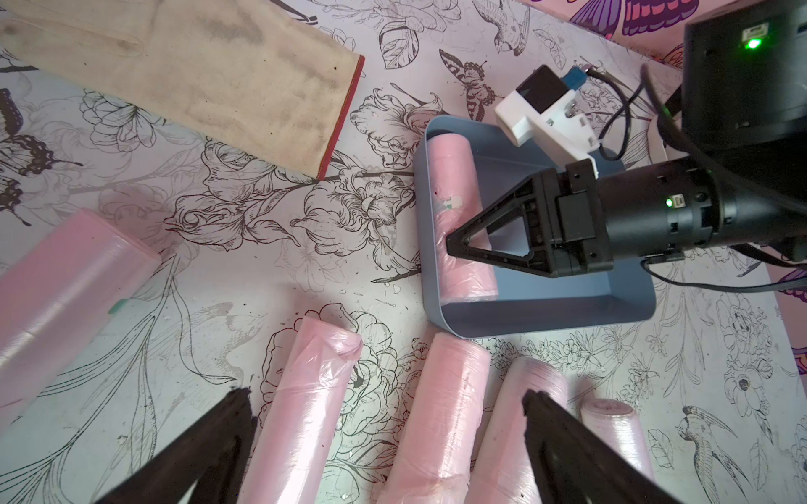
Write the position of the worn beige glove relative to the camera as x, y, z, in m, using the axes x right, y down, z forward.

-0.133, -0.132, 0.220

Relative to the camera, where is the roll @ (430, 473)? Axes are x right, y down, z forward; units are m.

0.026, 0.139, 0.185

